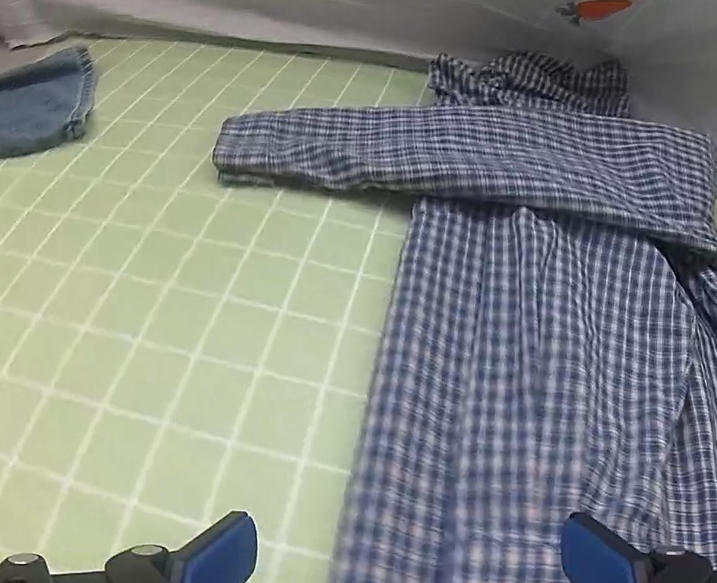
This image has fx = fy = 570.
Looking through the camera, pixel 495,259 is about 0.36 meters away.
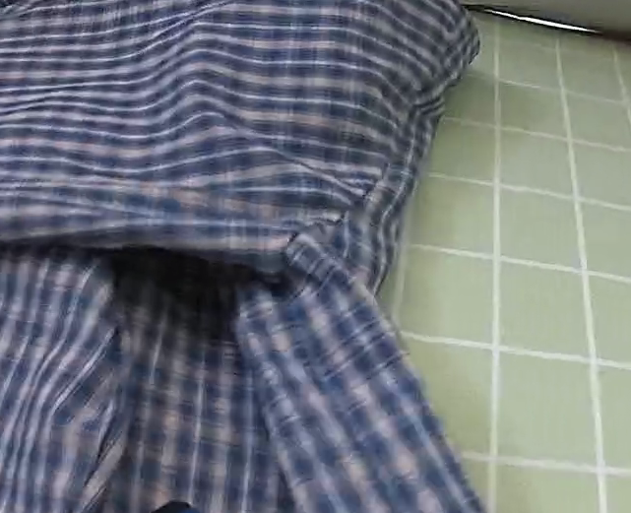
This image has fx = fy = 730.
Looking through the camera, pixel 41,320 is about 0.23 meters away.
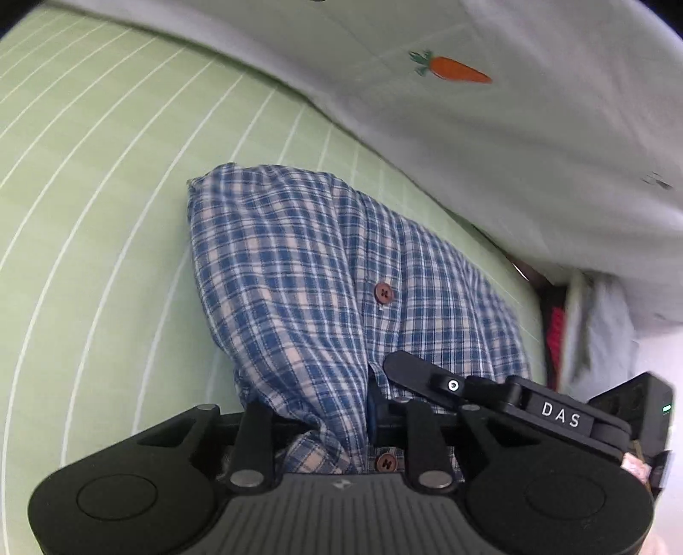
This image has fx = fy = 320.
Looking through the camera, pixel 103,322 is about 0.16 meters away.
